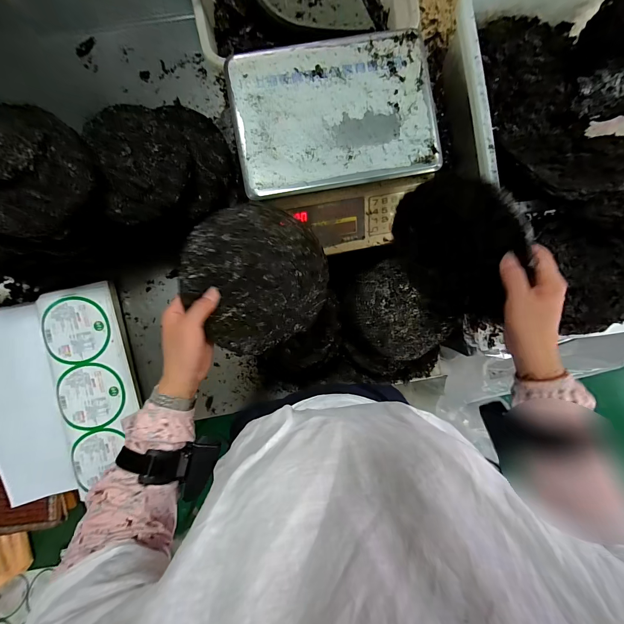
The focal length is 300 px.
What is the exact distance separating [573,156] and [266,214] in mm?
483

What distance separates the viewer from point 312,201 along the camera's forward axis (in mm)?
509

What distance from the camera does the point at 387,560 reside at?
174mm

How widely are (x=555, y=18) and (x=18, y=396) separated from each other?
55.29 inches

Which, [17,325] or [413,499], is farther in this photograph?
[17,325]

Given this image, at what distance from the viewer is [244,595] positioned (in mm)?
171

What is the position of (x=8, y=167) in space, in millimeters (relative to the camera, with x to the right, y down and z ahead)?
(-466, -222, 460)

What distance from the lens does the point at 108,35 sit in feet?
2.41

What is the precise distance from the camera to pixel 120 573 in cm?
24.9

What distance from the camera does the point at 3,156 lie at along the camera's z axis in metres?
0.46

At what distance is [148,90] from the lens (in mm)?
755

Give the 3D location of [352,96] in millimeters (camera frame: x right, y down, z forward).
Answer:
(66, -347, 483)

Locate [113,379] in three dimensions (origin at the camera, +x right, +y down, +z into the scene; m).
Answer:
(-0.471, 0.160, 0.714)

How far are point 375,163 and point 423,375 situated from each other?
540mm

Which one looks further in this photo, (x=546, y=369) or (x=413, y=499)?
(x=546, y=369)

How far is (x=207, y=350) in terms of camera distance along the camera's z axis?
396mm

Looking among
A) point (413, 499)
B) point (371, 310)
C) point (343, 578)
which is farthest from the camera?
point (371, 310)

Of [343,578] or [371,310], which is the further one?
[371,310]

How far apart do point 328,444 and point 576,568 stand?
0.17 metres

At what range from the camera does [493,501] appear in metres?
0.21

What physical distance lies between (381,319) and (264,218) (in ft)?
1.01

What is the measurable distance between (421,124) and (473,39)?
0.14m

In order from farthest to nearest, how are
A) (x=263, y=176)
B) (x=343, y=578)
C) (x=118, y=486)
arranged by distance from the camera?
(x=263, y=176)
(x=118, y=486)
(x=343, y=578)
